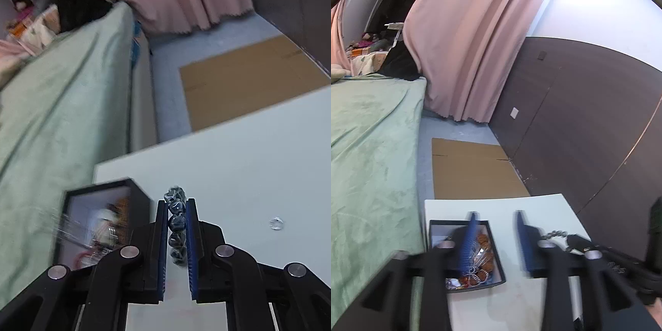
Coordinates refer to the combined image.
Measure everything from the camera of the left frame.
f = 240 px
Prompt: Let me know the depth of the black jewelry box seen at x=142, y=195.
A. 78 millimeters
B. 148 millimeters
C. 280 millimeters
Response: C. 280 millimeters

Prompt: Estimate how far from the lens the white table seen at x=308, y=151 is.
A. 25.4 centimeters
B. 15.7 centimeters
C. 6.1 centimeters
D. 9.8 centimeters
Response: A. 25.4 centimeters

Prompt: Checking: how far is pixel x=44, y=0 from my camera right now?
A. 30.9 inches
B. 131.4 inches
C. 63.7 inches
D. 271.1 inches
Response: C. 63.7 inches

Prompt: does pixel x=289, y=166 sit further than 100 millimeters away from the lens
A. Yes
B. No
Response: A. Yes

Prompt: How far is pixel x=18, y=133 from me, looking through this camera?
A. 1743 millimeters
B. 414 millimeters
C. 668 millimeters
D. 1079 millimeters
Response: C. 668 millimeters

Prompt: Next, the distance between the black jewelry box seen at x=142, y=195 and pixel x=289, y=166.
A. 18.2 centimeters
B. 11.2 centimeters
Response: A. 18.2 centimeters

